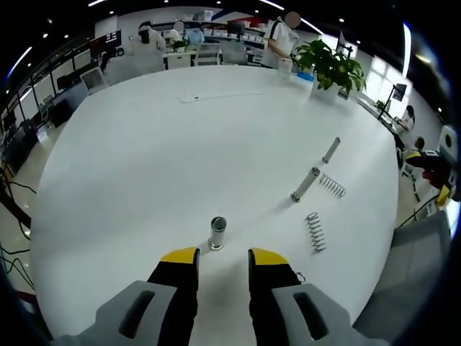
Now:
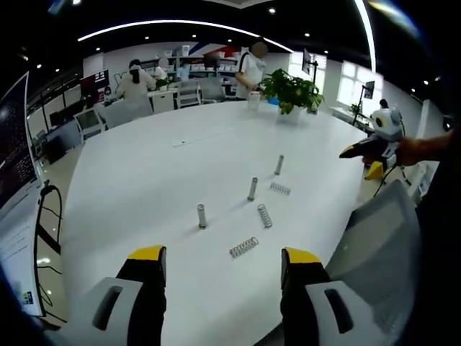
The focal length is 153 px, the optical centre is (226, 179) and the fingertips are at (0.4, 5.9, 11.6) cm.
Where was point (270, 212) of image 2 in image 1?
[322, 225]
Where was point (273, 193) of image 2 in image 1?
[322, 192]
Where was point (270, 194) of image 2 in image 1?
[319, 194]
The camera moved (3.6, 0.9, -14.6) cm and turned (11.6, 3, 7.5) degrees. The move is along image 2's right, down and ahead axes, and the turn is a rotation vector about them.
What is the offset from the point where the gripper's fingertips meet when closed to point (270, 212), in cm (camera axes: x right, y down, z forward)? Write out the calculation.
Match in image 1: (322, 225)
Lens distortion: too large to triangulate
Depth ≈ 31.3 cm
Right of the camera ≈ 9.5 cm
Down from the camera ≈ 7.0 cm
Offset = (right, down, depth) − fingertips = (9.5, 7.0, 31.3) − (0.4, 5.9, 11.6) = (9.1, 1.1, 19.7) cm
If I closed now, would that point be between the fingertips? no
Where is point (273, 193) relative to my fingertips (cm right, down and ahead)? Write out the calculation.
Match in image 1: (322, 192)
Lens distortion: too large to triangulate
Depth ≈ 35.8 cm
Right of the camera ≈ 11.4 cm
Down from the camera ≈ 3.4 cm
Offset = (right, down, depth) − fingertips = (11.4, 3.4, 35.8) − (0.4, 5.9, 11.6) = (11.0, -2.5, 24.2) cm
If I closed now, would that point be between the fingertips? no
